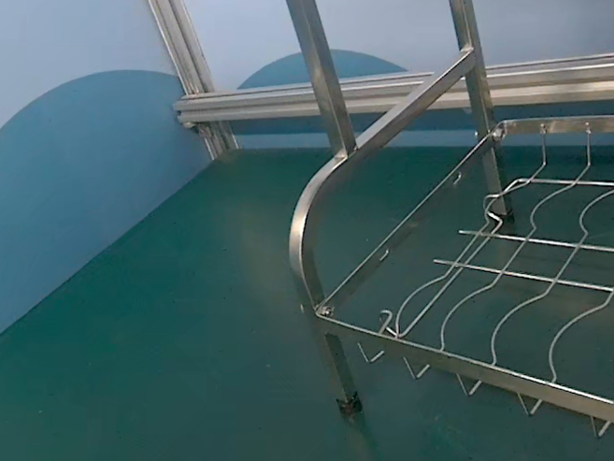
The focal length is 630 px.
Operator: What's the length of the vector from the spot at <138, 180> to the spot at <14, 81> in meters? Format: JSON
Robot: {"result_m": 0.211}
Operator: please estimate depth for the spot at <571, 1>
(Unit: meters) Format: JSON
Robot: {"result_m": 0.585}
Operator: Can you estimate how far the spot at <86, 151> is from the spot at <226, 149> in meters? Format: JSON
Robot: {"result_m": 0.230}
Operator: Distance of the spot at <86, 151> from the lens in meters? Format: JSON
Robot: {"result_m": 0.825}
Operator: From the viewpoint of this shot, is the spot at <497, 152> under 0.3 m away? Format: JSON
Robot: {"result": false}
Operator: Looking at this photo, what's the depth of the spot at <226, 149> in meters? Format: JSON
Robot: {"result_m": 0.977}
